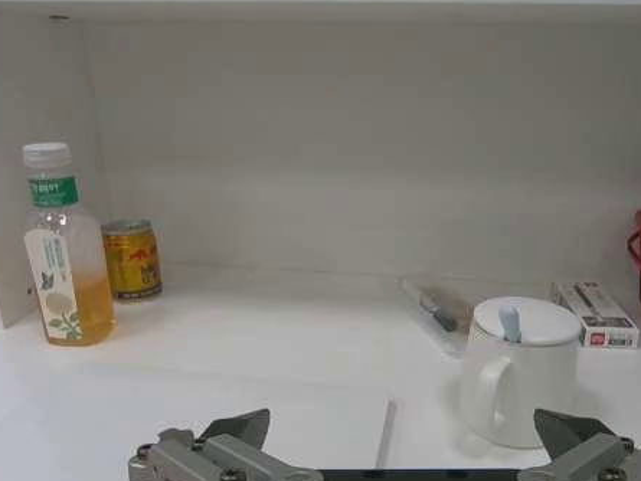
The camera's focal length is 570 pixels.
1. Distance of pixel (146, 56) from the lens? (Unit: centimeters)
It's 77.7 centimeters away.
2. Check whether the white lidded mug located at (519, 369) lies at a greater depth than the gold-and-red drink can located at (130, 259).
No
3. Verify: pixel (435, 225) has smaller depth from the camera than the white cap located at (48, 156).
No
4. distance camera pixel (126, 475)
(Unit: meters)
It's 0.399 meters away.
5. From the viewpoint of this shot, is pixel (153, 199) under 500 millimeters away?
No
